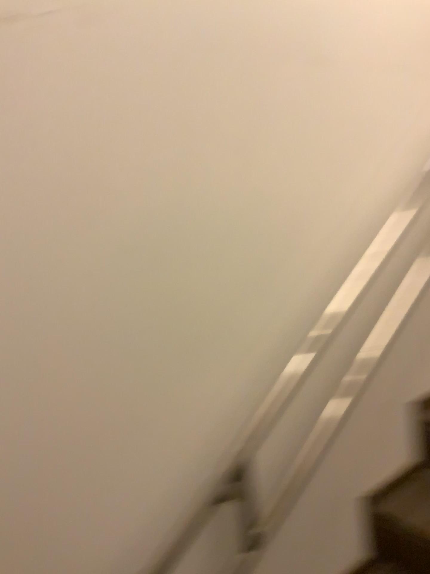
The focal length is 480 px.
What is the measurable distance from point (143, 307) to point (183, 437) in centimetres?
29

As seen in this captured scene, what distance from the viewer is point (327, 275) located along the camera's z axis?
3.94ft

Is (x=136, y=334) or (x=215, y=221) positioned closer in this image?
(x=136, y=334)

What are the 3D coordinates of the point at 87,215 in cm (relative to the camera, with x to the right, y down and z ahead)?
(-22, -12, 84)

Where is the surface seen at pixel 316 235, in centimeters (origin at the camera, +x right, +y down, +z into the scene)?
(25, -11, 117)

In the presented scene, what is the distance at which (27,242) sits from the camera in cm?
78

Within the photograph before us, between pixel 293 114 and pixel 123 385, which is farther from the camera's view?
pixel 293 114

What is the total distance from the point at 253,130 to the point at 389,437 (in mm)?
951

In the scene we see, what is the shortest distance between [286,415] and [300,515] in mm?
265

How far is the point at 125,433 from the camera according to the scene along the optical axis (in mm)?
902

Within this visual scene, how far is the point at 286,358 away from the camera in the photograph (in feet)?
3.73

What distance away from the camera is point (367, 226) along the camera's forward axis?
1288 millimetres

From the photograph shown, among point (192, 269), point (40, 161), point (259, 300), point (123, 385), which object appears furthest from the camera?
point (259, 300)

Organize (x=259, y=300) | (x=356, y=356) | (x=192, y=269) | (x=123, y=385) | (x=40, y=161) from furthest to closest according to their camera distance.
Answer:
(x=356, y=356), (x=259, y=300), (x=192, y=269), (x=123, y=385), (x=40, y=161)

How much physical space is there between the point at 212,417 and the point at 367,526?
66 cm

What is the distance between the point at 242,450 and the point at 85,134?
2.41 ft

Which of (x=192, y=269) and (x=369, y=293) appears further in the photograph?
(x=369, y=293)

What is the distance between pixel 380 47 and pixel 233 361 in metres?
0.94

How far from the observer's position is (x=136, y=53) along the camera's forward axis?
885mm

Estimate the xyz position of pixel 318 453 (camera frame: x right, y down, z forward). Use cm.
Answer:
(26, 43, 120)

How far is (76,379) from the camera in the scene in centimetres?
84

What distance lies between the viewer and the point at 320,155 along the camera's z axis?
117 centimetres

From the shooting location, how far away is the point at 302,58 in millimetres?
1125
